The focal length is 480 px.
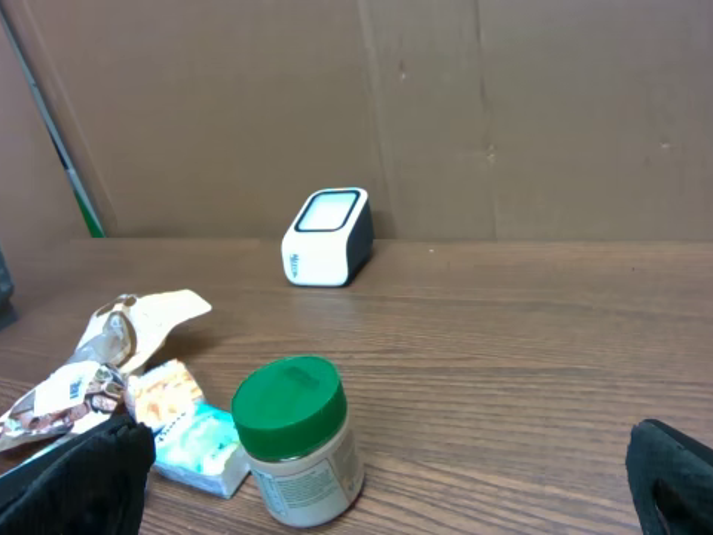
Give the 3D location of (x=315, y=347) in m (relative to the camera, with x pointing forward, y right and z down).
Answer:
(0.481, -0.039, 0.078)

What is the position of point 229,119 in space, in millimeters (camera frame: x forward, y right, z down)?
(756, -193, -227)

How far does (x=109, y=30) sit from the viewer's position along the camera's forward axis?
79.0cm

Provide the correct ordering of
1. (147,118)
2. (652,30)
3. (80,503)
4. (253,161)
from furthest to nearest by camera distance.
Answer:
(147,118) → (253,161) → (652,30) → (80,503)

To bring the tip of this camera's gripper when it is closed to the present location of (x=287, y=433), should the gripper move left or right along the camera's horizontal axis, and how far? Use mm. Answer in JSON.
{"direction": "left", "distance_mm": 45}

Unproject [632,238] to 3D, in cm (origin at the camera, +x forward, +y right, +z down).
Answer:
(55.0, 33.1, -3.5)

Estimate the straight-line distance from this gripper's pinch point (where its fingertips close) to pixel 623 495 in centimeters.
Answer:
24.9

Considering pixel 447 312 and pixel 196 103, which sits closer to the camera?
pixel 447 312

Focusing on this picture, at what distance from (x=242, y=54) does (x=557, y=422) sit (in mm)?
625

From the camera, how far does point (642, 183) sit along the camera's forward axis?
519 millimetres

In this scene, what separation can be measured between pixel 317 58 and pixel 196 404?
1.529 feet

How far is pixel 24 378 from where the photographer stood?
54.0 cm

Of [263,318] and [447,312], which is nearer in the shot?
[447,312]

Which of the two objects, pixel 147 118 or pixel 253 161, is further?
pixel 147 118

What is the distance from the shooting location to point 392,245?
681mm

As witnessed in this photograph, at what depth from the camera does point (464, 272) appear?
56.2 centimetres

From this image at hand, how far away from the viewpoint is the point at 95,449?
0.080m

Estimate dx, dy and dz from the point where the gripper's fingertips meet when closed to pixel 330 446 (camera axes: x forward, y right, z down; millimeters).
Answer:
(182, -22, 67)

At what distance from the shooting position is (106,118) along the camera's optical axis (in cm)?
88.2

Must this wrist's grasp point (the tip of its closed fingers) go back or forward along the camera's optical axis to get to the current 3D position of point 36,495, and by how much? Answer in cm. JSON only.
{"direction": "back", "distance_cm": 2.6}

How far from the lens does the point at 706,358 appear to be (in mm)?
351

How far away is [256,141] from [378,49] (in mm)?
249

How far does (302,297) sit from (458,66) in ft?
1.090

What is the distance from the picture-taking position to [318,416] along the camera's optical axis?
268 mm

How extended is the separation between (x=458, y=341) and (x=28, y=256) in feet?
2.980

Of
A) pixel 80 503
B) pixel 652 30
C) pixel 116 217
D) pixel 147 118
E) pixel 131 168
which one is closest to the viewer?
pixel 80 503

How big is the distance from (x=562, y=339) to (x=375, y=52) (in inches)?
16.28
